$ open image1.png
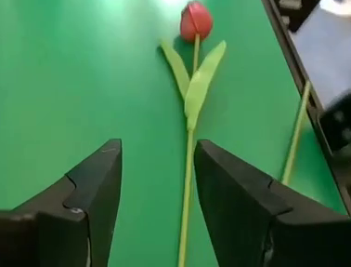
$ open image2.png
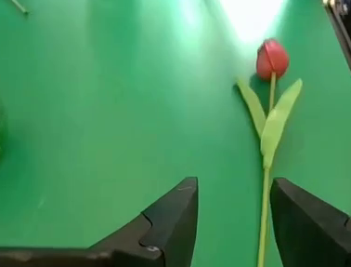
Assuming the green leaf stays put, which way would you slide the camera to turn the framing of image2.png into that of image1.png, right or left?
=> right
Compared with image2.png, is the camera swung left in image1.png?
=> no
